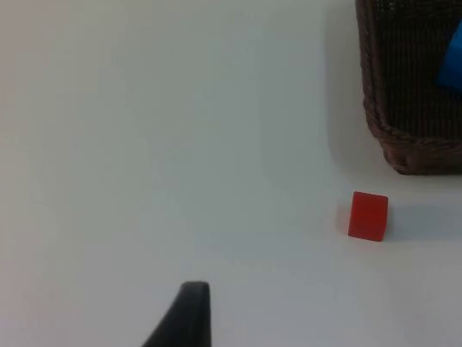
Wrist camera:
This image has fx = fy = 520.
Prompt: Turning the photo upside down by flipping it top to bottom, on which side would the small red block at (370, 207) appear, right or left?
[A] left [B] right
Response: B

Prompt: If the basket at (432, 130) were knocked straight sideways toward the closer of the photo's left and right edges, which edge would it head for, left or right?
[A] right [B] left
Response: A

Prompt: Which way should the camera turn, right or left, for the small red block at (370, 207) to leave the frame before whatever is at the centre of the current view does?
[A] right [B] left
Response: B

